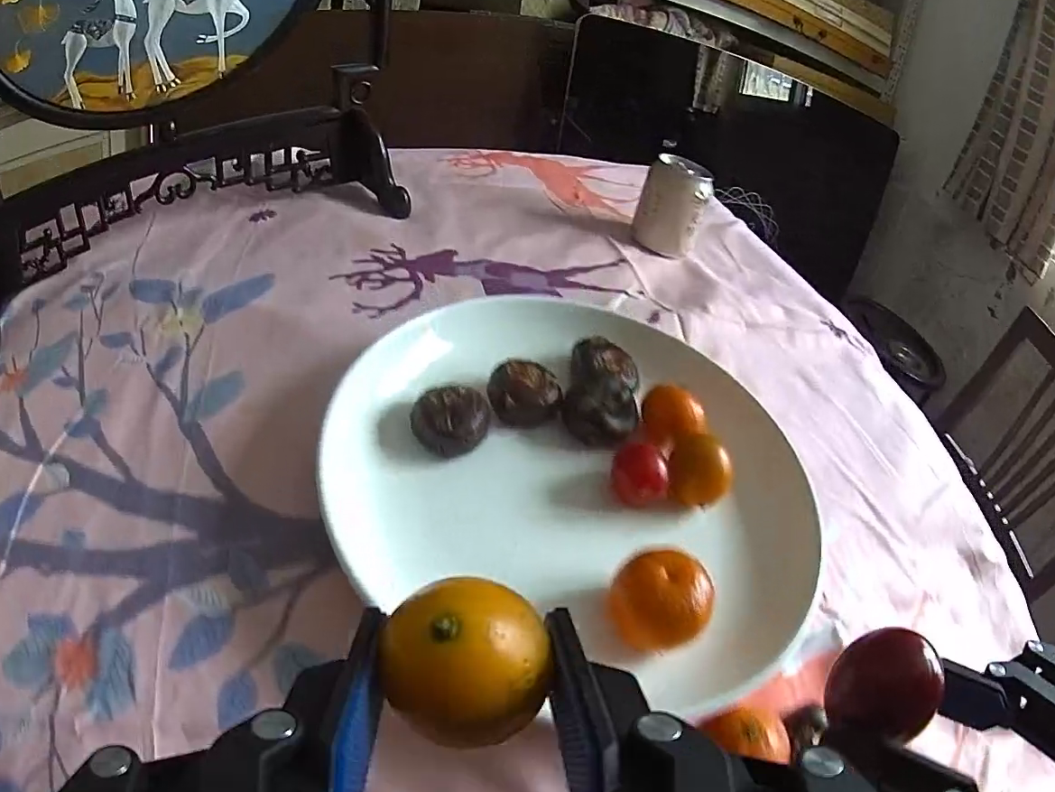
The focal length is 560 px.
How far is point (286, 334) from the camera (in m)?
0.326
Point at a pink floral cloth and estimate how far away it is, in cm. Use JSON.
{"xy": [75, 545], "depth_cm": 22.5}
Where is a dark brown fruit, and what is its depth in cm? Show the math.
Pixel: (526, 394)
Edge pixels: (508, 360), (540, 423)
Span in pixels = sqrt((540 - 508)^2 + (423 - 360)^2) = 71 px
True span: about 3.9 cm
Distance from the camera = focal length * true span / span in pixels = 560 * 3.9 / 71 = 30.8 cm
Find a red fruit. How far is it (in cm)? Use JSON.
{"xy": [887, 683], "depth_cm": 11.5}
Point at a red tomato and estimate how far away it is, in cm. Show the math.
Pixel: (642, 471)
Edge pixels: (639, 442), (639, 506)
Span in pixels = 506 - 442 = 64 px
True span: about 3.1 cm
Distance from the camera = focal length * true span / span in pixels = 560 * 3.1 / 64 = 27.1 cm
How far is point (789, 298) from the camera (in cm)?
44.5
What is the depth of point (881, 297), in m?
1.205
